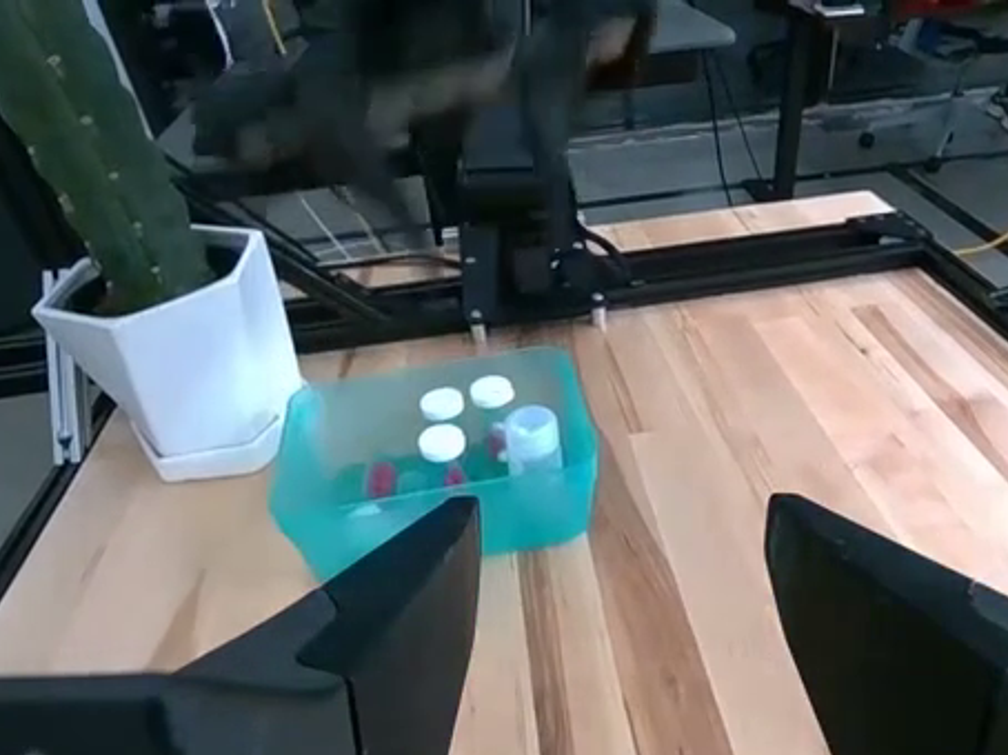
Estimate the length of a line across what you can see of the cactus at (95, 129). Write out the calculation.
Physical size ≈ 6.4 cm
Opposite edges: (33, 163), (137, 107)
Size in pixels = √((137 - 33)² + (163 - 107)²) = 118 px
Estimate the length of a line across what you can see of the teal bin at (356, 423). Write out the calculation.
Physical size ≈ 18.3 cm
Opposite edges: (272, 491), (596, 437)
Size in pixels = √((596 - 272)² + (491 - 437)²) = 328 px
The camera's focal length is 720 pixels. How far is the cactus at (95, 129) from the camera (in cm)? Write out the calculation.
Distance = focal length · physical size / size in pixels = 720 · 6.4 / 118 = 39.1 cm
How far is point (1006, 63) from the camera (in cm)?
275.8
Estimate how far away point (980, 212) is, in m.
2.586
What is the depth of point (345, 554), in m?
0.401
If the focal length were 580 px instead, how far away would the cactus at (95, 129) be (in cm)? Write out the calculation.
Distance = focal length · physical size / size in pixels = 580 · 6.4 / 118 = 31.5 cm
